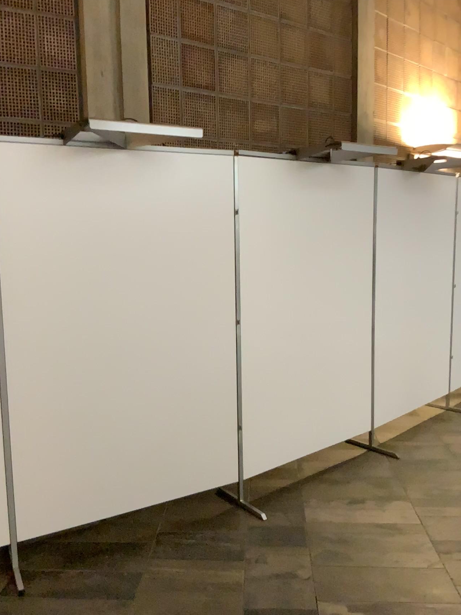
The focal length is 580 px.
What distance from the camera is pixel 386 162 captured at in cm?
389

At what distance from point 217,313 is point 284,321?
1.60 ft

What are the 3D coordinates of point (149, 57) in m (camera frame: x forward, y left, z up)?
(3.05, 0.43, 1.33)

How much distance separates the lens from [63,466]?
2.74 m

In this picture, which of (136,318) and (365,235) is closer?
(136,318)

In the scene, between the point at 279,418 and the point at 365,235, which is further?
the point at 365,235

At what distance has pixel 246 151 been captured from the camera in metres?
3.22

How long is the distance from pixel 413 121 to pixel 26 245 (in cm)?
337

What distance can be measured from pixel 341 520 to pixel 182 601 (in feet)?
3.35

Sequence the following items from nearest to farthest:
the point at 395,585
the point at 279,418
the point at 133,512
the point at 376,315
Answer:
the point at 395,585, the point at 133,512, the point at 279,418, the point at 376,315

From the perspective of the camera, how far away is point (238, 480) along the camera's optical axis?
3.30 metres

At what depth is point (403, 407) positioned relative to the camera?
4.36 m

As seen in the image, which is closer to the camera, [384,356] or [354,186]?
[354,186]

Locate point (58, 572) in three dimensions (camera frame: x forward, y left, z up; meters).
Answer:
(2.64, 0.78, -1.20)

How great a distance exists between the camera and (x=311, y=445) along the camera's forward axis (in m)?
3.66

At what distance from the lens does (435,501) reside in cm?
326

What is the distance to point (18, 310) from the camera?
2544mm

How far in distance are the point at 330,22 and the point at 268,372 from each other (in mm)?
2397

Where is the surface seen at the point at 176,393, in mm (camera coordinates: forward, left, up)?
(3018, 280, -452)

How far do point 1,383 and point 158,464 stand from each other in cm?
93

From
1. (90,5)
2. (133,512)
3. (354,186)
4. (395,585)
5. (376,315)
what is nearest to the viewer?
(395,585)

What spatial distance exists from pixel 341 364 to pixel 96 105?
85.4 inches

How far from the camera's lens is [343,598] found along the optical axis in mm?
2431
